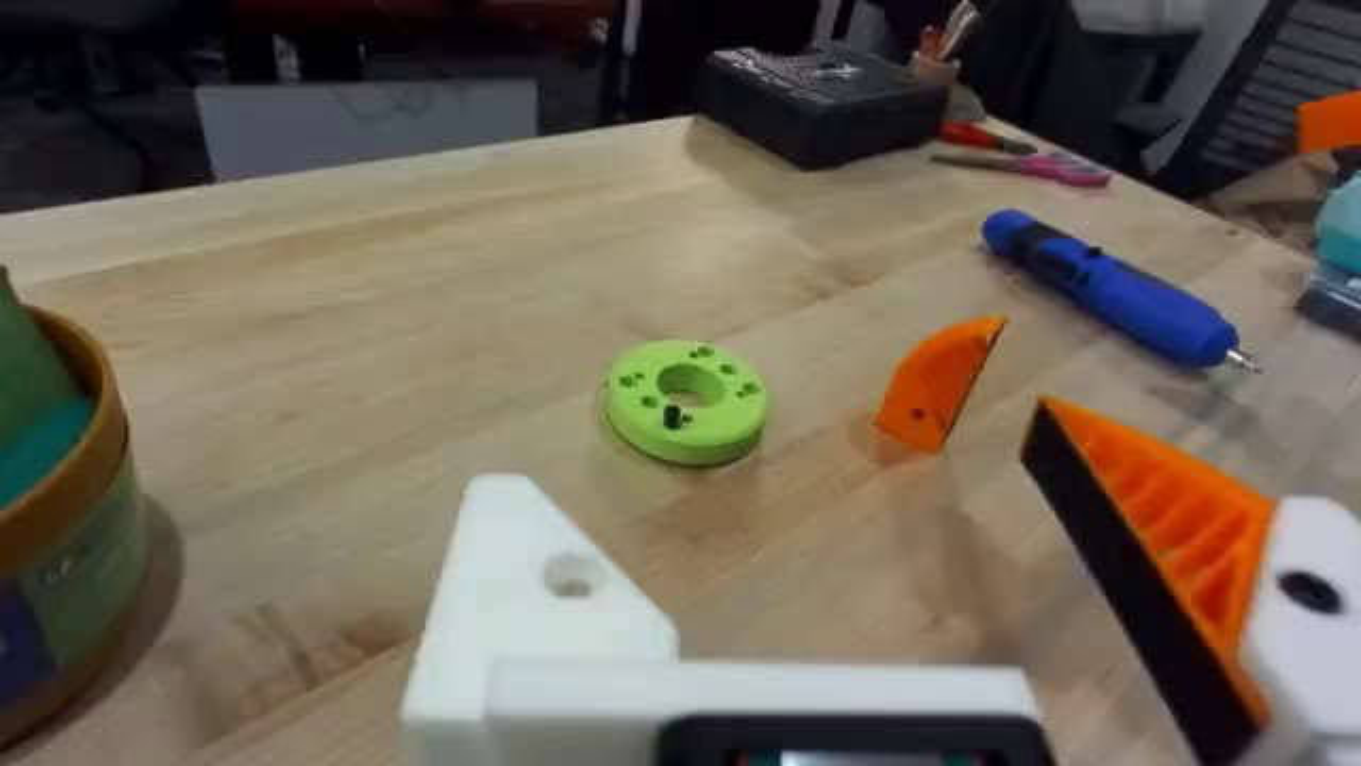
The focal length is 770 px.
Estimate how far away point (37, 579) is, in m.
0.224
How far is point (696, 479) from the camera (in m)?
0.398
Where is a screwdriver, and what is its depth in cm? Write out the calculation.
Position in the image: (1164, 318)
Edge pixels: (1107, 322), (1137, 270)
Apparent size = √((1137 - 1107)² + (322 - 270)²) = 60 px
True size ≈ 4.4 cm
Depth = focal length · true size / apparent size = 770 · 4.4 / 60 = 56.5 cm
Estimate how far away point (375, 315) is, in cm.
46.3
